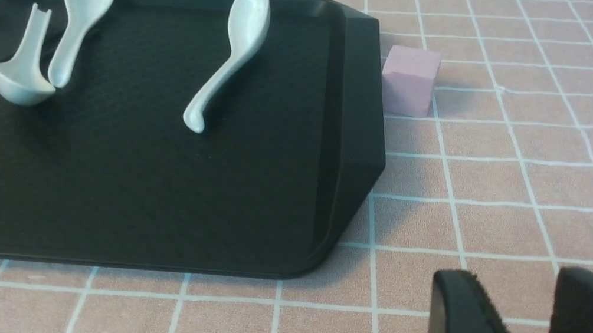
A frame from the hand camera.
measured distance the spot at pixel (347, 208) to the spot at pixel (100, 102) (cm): 22.4
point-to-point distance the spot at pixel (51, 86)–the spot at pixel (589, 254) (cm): 39.1
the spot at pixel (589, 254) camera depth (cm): 31.6
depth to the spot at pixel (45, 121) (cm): 40.1
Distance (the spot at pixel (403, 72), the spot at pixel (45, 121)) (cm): 26.7
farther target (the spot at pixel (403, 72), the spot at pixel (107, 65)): spot at pixel (107, 65)
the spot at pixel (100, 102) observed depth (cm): 41.6
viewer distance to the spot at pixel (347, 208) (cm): 30.6
